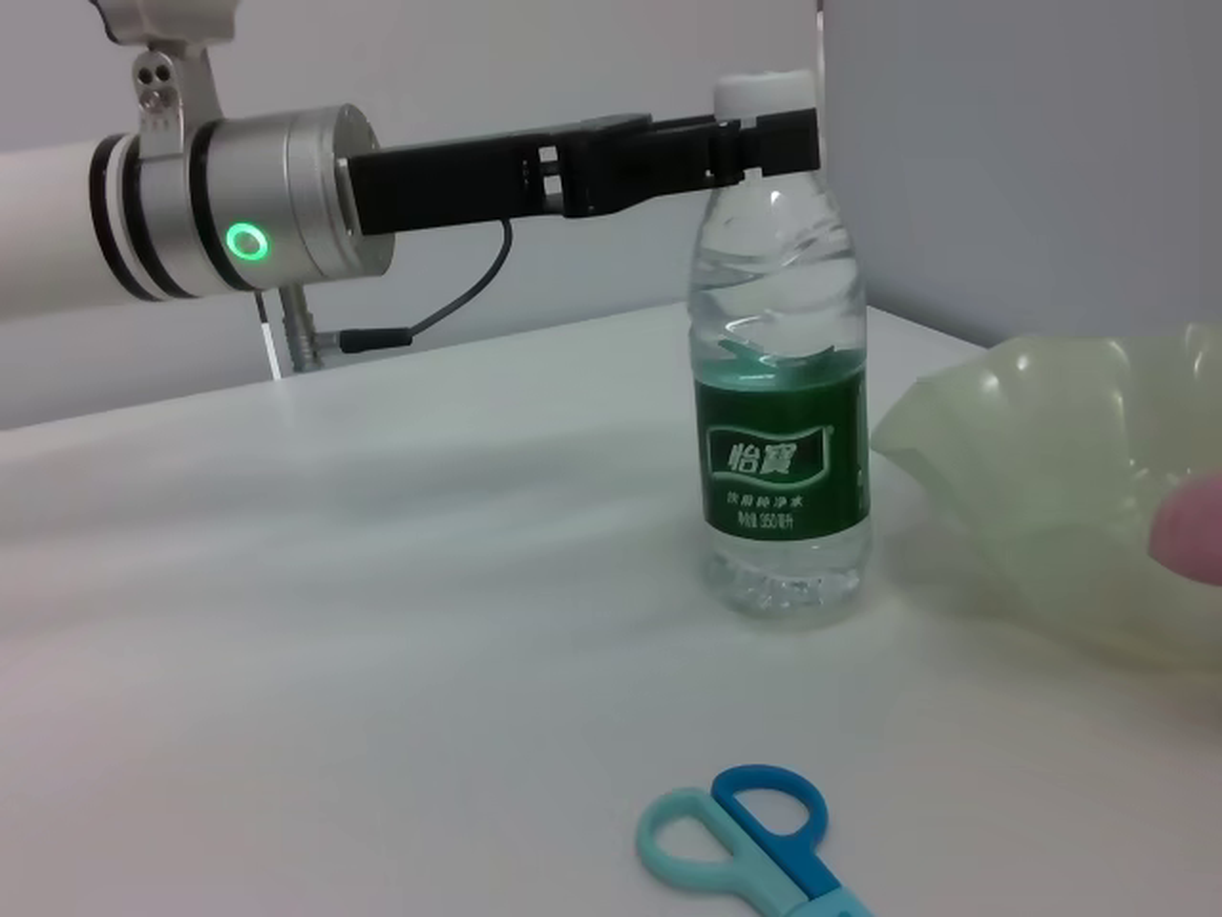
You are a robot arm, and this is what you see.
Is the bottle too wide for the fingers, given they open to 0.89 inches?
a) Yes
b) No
a
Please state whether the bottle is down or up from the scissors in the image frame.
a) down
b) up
b
